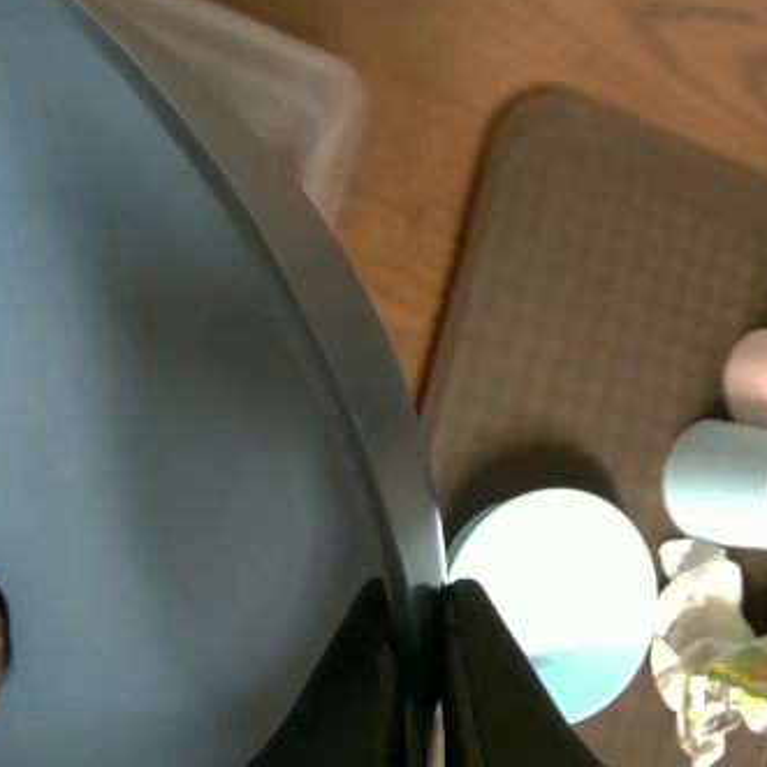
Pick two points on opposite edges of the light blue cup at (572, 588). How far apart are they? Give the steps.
Physical size ≈ 11.4 cm
Endpoints: (504, 504), (637, 668)
Size in the image = sqrt((637 - 504)^2 + (668 - 504)^2) = 211 px
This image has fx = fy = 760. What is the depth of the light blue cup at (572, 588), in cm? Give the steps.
Distance from the camera = focal length * physical size / size in the image = 760 * 11.4 / 211 = 41.1 cm
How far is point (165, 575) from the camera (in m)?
0.138
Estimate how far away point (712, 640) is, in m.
0.440
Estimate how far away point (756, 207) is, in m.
0.495
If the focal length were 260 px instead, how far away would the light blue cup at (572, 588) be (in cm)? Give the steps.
Distance from the camera = focal length * physical size / size in the image = 260 * 11.4 / 211 = 14.0 cm
